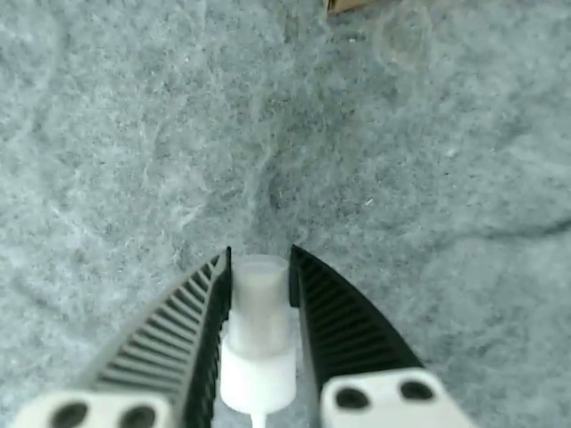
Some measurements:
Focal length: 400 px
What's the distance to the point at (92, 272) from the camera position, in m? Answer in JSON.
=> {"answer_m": 0.164}
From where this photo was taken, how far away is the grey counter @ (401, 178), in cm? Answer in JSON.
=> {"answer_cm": 15.2}
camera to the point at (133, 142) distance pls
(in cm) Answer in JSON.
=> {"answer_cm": 15.5}
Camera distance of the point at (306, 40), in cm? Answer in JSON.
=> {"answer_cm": 14.7}
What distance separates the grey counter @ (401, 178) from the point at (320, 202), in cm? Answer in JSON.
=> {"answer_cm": 3.2}
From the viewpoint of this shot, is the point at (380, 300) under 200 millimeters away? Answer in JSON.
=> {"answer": true}
